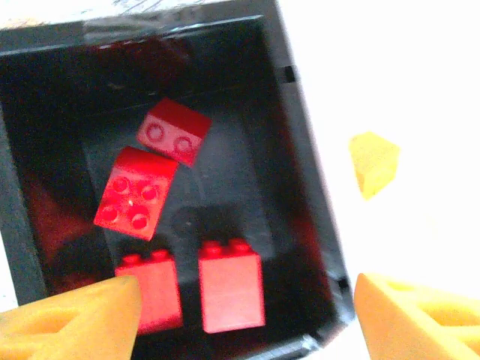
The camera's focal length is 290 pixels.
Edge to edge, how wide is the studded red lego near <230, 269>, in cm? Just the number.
3.3
